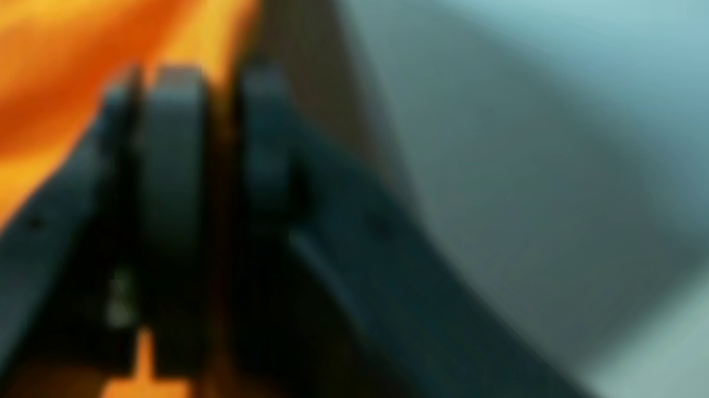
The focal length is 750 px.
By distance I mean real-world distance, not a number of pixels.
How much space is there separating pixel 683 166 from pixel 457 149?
0.039 metres

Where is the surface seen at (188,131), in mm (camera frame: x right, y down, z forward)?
(-21, -8, 91)

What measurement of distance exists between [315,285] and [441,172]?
8.2cm

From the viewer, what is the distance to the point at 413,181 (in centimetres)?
15.9

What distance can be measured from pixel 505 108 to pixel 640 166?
2.6 centimetres

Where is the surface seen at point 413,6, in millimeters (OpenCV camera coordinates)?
(11, -39, 156)

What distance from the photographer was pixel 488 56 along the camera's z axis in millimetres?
154

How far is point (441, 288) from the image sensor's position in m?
0.077

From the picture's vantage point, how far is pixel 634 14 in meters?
0.148

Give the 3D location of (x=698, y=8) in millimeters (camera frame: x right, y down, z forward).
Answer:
(60, -34, 146)

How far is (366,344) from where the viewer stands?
0.070m

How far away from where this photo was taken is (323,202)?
0.290 feet

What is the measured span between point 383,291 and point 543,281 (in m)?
0.087

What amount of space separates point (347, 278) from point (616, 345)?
94 mm

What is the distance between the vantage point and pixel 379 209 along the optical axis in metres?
0.090

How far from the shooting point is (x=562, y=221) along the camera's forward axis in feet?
0.507

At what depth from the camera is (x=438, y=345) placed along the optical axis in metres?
0.069
